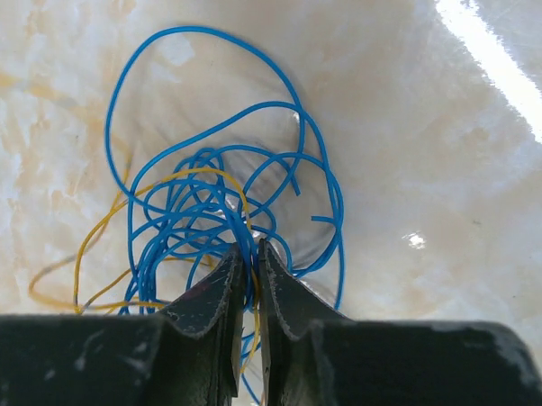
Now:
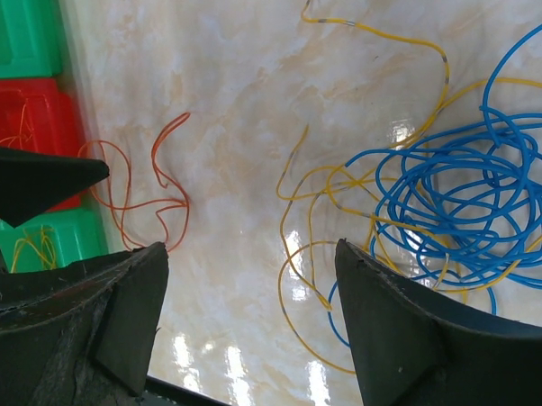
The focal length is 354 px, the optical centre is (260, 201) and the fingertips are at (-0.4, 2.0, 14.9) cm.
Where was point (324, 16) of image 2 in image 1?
[15, 127]
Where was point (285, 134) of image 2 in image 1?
[71, 245]
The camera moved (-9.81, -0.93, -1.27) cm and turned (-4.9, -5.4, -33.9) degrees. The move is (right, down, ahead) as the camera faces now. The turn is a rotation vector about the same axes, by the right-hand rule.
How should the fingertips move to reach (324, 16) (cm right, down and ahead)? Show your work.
Same point in image 1: (15, 127)
Lens distortion: small
Without the rotation = (15, 127) rotated by (4.9, 5.4, 33.9) degrees = (140, -13)
Disparity in x = 140 − 324 = -184 px
Pixels from centre = 140 − 260 = -120 px
Depth = (focal length × move right − pixels from centre × move ahead) / disparity = (354 × (-9.81) − (-120) × (-1.27)) / (-184) = (-3472.74 − 152.4) / (-184) = -3625.14 / (-184) = 19.7 cm
Right of the camera = (x − centre x) × depth / focal length = (324 − 260) × 19.7 / 354 = 3.6 cm
Down from the camera = (y − centre y) × depth / focal length = (16 − 201) × 19.7 / 354 = -10.3 cm
From the fingertips = (right, down, depth) − fingertips = (3.6, -10.3, 19.7) − (-0.4, 2.0, 14.9) = (4.0, -12.3, 4.8) cm
Between the fingers? no
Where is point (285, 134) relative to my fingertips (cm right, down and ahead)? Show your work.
Same point in image 1: (71, 245)
Lens distortion: small
Without the rotation = (71, 245) rotated by (4.9, 5.4, 33.9) degrees = (125, 116)
Disparity in x = 125 − 285 = -160 px
Pixels from centre = 125 − 260 = -135 px
Depth = (focal length × move right − pixels from centre × move ahead) / disparity = (354 × (-9.81) − (-135) × (-1.27)) / (-160) = (-3472.74 − 171.45) / (-160) = -3644.19 / (-160) = 22.8 cm
Right of the camera = (x − centre x) × depth / focal length = (285 − 260) × 22.8 / 354 = 1.6 cm
Down from the camera = (y − centre y) × depth / focal length = (134 − 201) × 22.8 / 354 = -4.3 cm
From the fingertips = (right, down, depth) − fingertips = (1.6, -4.3, 22.8) − (-0.4, 2.0, 14.9) = (2.0, -6.3, 7.9) cm
Between the fingers? no
